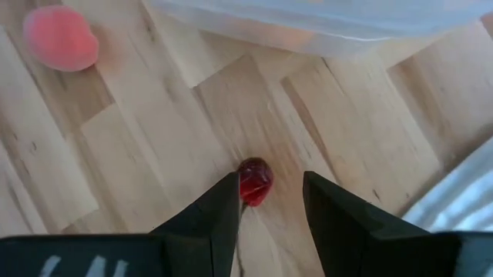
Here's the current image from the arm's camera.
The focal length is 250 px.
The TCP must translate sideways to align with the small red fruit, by 9 mm to the left.
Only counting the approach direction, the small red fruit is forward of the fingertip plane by 16 mm.
